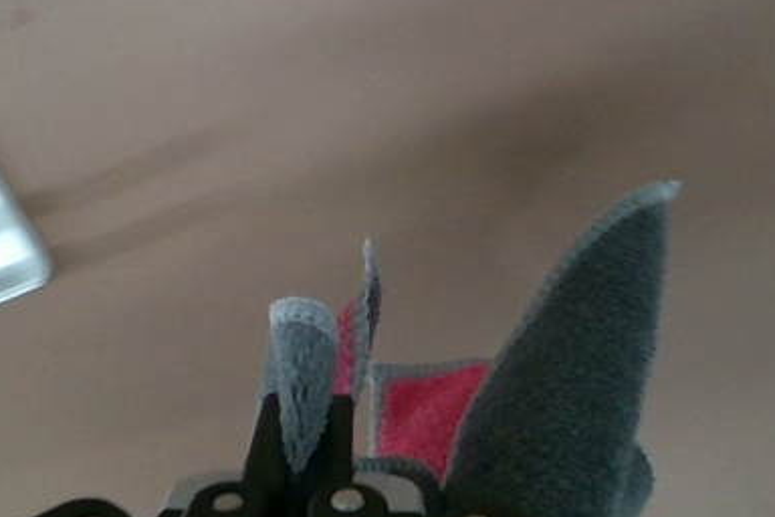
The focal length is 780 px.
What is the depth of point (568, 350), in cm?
25.9
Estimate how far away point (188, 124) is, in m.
0.436
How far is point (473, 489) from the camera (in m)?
0.234
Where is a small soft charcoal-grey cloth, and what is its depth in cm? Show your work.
Location: (301, 338)
Edge pixels: (290, 466), (306, 300)
Span in the image = √((306 − 290)² + (466 − 300)²) = 167 px
Actual span ≈ 3.1 cm
Distance from the camera = focal length × actual span ÷ span in the image = 780 × 3.1 ÷ 167 = 14.5 cm
